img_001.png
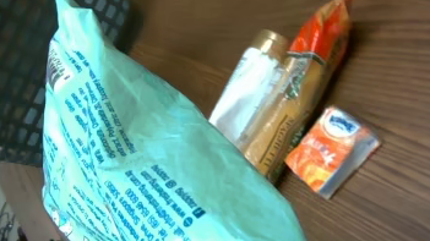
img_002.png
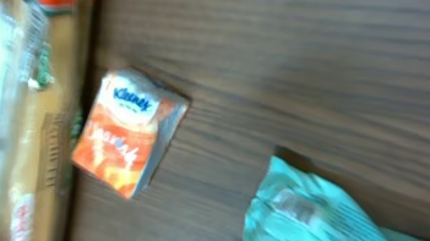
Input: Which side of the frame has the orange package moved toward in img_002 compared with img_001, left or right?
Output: Left.
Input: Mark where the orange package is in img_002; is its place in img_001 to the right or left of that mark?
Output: Right.
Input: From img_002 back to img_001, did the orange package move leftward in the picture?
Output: No.
